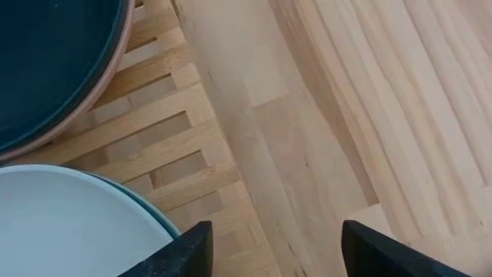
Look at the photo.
Which vertical way does the arm shift, in its camera's picture, to aim straight at the dark plate near (27, 48)?
Answer: Up.
Estimate how much forward motion is left before the fingertips come level with the dark plate near (27, 48). Roughly is fine.
Answer: About 10 centimetres.
Determine if the dark plate near (27, 48) is positioned left of the end effector. Reply YES or NO.
Answer: YES.
